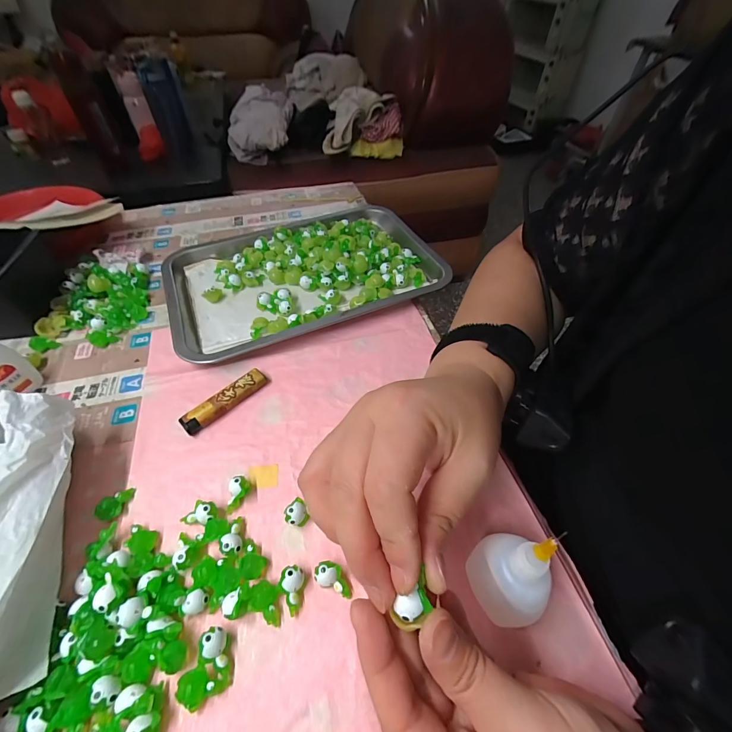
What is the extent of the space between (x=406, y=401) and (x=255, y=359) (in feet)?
0.759

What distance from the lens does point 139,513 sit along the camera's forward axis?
26.5cm

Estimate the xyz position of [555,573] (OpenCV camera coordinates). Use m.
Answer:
(0.126, 0.138, 0.238)

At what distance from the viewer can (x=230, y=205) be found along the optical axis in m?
0.552

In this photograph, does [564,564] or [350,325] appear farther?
[350,325]

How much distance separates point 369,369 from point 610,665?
0.855ft

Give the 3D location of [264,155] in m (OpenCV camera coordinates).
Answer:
(-0.272, -0.563, 0.959)

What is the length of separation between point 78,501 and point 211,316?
0.684ft

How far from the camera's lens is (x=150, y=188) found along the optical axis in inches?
36.39

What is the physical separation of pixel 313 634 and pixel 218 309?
32.6 centimetres

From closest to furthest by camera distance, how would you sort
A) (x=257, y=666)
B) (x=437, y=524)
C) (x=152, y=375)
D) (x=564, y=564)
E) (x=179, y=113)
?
(x=437, y=524)
(x=257, y=666)
(x=564, y=564)
(x=152, y=375)
(x=179, y=113)

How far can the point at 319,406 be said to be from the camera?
0.324 meters

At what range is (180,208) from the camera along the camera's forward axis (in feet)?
1.788

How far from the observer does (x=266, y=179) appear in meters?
1.008

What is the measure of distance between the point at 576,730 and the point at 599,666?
0.098 m

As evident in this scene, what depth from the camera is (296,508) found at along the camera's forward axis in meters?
0.251

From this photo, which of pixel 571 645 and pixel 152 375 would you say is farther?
pixel 152 375

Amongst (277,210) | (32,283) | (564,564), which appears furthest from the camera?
(277,210)

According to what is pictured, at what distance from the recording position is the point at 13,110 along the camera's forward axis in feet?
3.114

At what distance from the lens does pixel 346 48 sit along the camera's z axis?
3.333 feet

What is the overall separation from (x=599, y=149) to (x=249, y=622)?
7.570 ft

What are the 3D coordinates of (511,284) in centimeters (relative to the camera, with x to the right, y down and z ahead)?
(12.6, -7.1, 30.9)

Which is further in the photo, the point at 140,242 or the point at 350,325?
the point at 140,242
